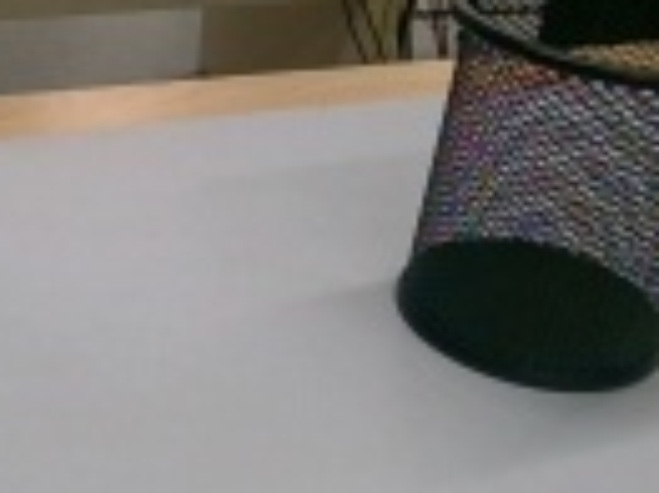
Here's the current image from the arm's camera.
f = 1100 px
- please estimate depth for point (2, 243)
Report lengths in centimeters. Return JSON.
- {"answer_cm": 35.8}
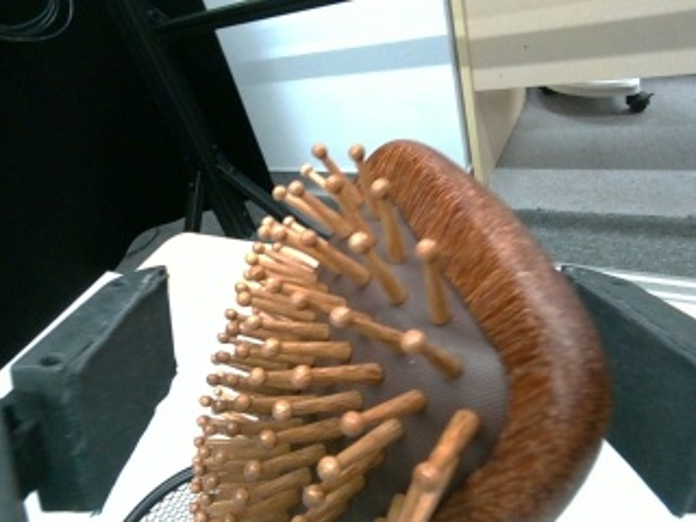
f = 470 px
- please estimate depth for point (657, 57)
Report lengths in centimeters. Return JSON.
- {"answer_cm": 106.5}
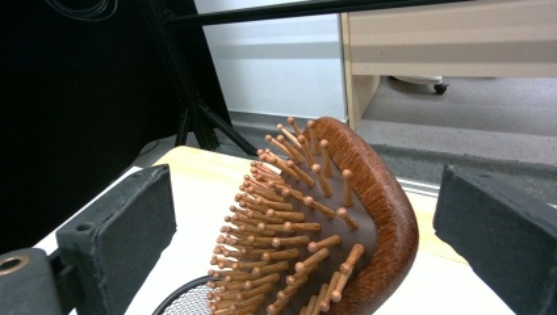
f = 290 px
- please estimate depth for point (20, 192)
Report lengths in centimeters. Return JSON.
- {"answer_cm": 105.8}
